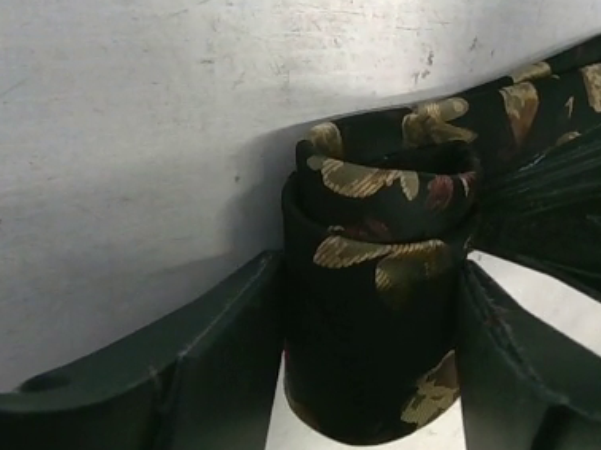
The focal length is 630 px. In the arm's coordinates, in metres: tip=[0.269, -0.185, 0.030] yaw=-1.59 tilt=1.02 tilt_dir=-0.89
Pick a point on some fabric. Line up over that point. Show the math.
Fabric: at (382, 190)
Spot straight below the gripper: (310, 249)
Gap right in the picture: about -0.014 m (measured parallel to the ground, though from here the point appears right of the landing spot)
Gap up in the picture: about 0.027 m
Picture right, in the arm's axes = (cos(yaw), sin(yaw)) = (cos(-1.59), sin(-1.59)) = (-0.019, -1.000)
Picture up, in the arm's axes = (-sin(yaw), cos(yaw)) = (1.000, -0.019)
Move = gap right * picture right + gap up * picture up = -0.014 * (-0.019, -1.000) + 0.027 * (1.000, -0.019) = (0.027, 0.013) m
Target = tip + move = (0.269, -0.185) + (0.027, 0.013) = (0.296, -0.172) m
Length of the move = sqrt(0.027^2 + 0.013^2) = 0.030 m
Lined up before moving (within 0.02 m)? 0.030 >= 0.02, so no
